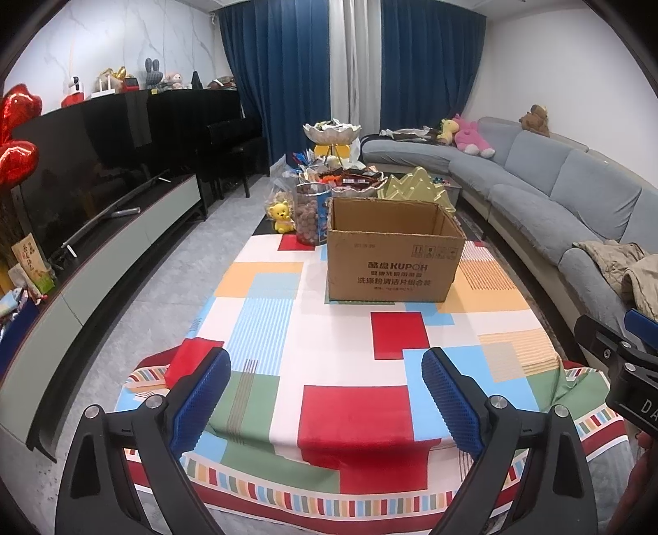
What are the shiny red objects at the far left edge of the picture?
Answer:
Red foil balloons
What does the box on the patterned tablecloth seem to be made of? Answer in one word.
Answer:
Cardboard
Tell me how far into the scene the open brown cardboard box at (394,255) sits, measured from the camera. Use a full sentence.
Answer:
The depth at the open brown cardboard box at (394,255) is 16.2 inches.
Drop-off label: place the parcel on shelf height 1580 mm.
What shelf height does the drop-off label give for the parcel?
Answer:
The label gives a shelf height of 1580 mm.
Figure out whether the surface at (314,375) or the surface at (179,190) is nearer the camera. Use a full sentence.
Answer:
Out of the surface at (179,190) and the surface at (314,375), closest to the camera is the surface at (314,375).
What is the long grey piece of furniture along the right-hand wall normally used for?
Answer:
It is normally used for sitting or lounging on.
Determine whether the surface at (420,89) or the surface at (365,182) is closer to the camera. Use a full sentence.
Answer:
Of the surface at (365,182) and the surface at (420,89), the one nearer the lens is the surface at (365,182).
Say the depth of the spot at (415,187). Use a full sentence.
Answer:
The spot at (415,187) sits 23.3 inches from the camera.
